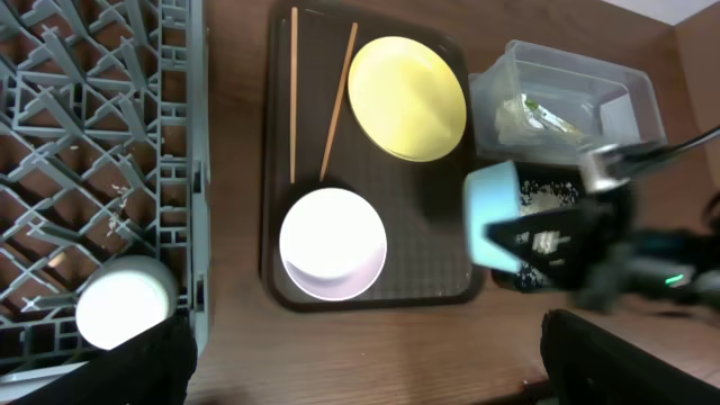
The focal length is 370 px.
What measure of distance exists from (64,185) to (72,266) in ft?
0.250

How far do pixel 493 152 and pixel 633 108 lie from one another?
283mm

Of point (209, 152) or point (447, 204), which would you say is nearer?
point (209, 152)

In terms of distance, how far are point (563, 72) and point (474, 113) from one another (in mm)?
159

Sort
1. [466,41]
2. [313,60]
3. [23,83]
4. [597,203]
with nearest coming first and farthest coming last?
[597,203]
[23,83]
[313,60]
[466,41]

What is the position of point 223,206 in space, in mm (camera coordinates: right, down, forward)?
(-154, 4, 402)

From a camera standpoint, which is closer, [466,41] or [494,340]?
[494,340]

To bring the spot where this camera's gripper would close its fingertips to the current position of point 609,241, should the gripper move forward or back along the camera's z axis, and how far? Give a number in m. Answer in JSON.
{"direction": "forward", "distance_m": 0.188}

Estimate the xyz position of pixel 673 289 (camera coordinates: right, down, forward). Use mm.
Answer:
(234, 65, 272)

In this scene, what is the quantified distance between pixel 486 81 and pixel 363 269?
0.344m

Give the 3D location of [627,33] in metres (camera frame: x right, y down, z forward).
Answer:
(0.580, -0.373, 0.793)

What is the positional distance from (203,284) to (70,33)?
0.983 ft

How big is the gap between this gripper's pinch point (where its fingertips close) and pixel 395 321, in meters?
0.377

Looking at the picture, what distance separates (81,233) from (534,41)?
0.740m

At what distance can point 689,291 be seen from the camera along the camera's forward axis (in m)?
0.269

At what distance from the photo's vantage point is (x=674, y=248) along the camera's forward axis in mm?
276

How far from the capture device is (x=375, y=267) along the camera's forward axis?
0.411 meters

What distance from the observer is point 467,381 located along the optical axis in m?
0.475

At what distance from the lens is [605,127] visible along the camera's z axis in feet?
2.181

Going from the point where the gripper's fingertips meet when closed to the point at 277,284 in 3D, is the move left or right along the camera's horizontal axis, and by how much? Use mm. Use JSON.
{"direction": "left", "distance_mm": 94}

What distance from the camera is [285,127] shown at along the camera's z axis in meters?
0.444

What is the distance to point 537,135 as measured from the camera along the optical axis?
0.500 m

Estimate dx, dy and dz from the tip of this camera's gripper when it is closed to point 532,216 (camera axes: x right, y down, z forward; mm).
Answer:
(153, -22, 231)

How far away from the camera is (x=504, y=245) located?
0.338 metres

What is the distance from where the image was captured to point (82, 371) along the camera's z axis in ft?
0.212

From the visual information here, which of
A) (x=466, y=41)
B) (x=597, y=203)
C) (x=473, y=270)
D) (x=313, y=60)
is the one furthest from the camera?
(x=466, y=41)
